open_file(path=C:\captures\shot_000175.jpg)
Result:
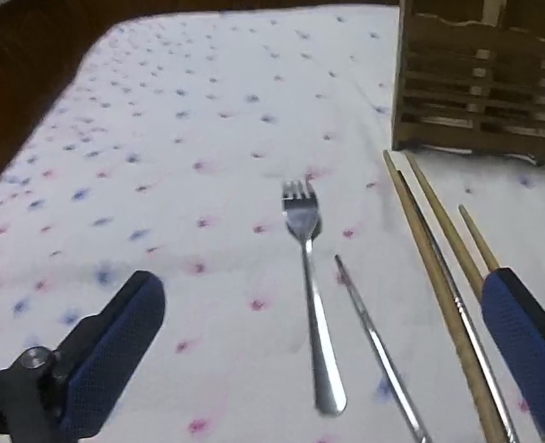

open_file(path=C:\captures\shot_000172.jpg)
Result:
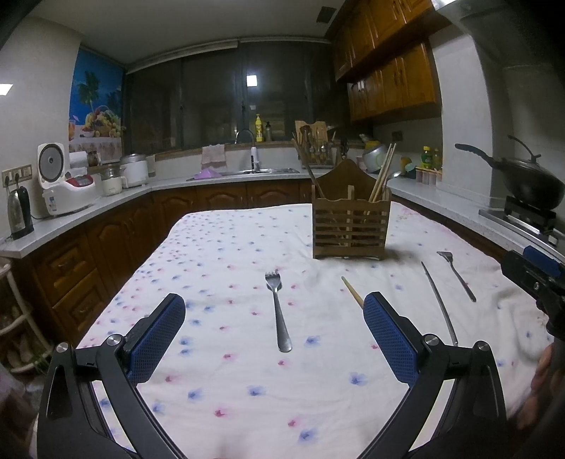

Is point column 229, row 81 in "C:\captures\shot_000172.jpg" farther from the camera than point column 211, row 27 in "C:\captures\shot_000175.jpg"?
yes
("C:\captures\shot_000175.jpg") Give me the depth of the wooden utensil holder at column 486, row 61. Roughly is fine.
around 252 millimeters
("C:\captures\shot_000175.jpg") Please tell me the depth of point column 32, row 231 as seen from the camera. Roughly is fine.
around 273 millimeters
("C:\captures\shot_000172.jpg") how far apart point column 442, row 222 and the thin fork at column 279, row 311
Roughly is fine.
around 635 millimeters
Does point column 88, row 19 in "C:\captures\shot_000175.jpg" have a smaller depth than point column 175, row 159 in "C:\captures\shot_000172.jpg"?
yes
